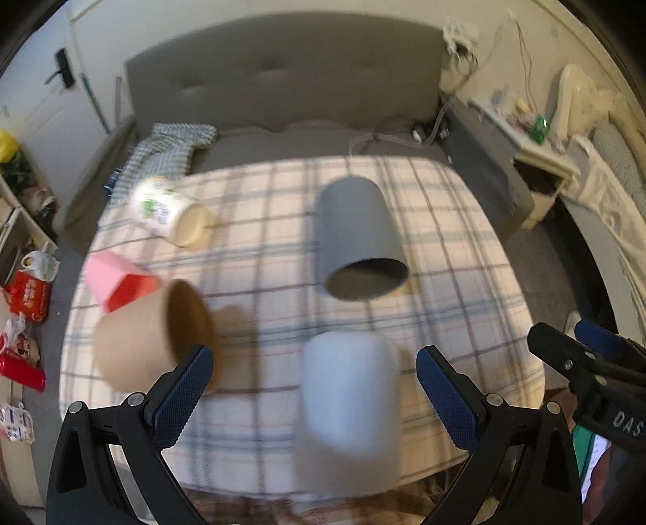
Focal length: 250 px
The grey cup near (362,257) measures 6.6 centimetres across.
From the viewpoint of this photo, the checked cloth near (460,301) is 22.1 centimetres away.
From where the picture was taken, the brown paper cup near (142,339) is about 12.7 centimetres away.
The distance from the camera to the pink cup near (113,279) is 17.2 centimetres.
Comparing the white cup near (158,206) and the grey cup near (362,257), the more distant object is the white cup.
